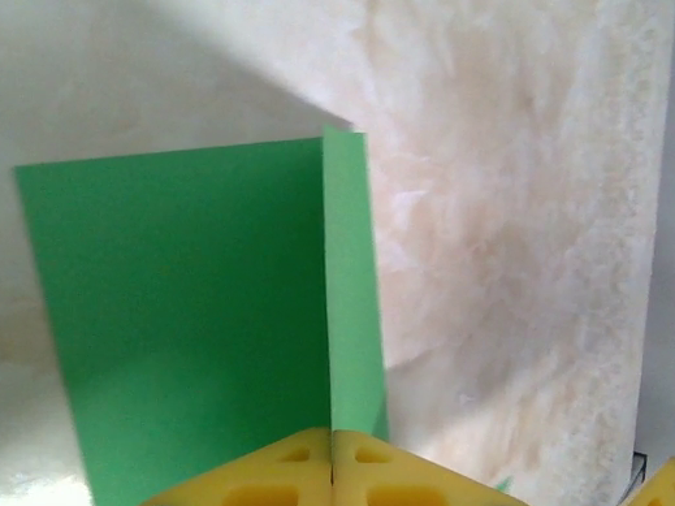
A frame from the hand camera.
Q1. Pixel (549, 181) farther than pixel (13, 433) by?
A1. 20.5 cm

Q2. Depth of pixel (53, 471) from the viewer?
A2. 9.9 cm

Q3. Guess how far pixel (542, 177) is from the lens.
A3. 29.0 cm

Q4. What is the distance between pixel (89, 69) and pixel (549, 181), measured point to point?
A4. 26.2 cm

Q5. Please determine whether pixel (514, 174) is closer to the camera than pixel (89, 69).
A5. No

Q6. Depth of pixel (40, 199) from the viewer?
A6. 9.5 cm

